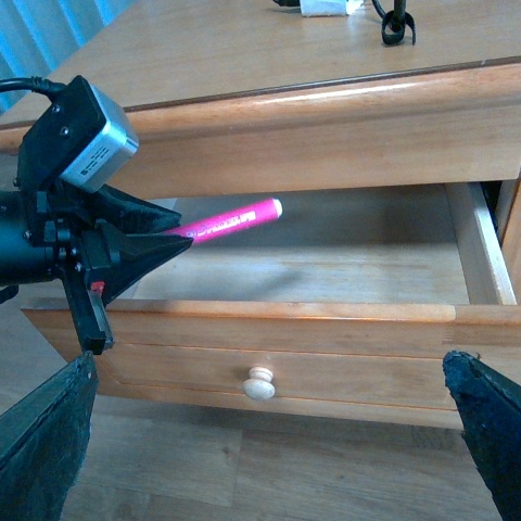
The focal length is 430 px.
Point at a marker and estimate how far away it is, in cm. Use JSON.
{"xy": [229, 219], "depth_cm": 30.8}
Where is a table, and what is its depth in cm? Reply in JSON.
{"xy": [263, 64], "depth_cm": 33.1}
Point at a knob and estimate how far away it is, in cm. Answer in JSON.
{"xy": [258, 383], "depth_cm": 31.4}
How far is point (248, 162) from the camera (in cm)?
34.4
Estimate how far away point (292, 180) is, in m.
0.349
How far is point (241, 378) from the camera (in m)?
0.344
